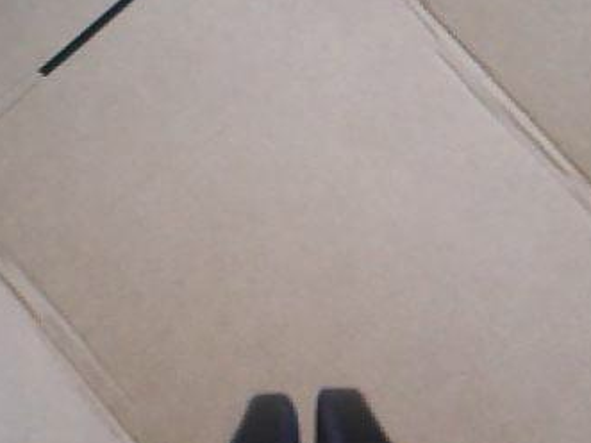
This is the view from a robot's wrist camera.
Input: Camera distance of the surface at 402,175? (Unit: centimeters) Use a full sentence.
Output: From the viewpoint of this photo, the surface at 402,175 is 30.8cm away.
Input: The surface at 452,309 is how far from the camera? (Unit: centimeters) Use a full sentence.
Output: Looking through the camera, the surface at 452,309 is about 30.3cm away.
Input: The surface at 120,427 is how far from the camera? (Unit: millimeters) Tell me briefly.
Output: The camera is separated from the surface at 120,427 by 313mm.
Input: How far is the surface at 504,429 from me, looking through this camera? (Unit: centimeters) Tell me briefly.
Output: From the lens, the surface at 504,429 is about 29.9cm away.
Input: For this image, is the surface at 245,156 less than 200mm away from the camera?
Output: Nope.
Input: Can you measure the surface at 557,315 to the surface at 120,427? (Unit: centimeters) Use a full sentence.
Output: In the real scene, the surface at 557,315 and the surface at 120,427 are separated by 15.7cm, point to point.
